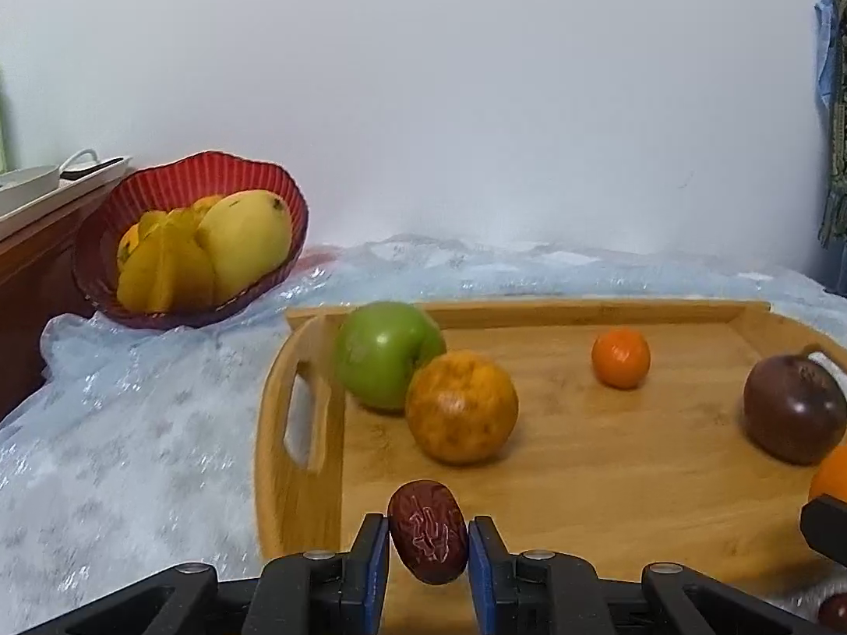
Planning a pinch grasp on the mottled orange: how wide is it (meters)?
0.053
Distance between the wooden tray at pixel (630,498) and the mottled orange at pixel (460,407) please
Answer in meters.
0.092
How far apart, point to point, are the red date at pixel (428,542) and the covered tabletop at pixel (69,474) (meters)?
0.251
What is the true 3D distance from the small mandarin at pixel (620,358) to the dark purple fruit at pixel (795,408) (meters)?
0.108
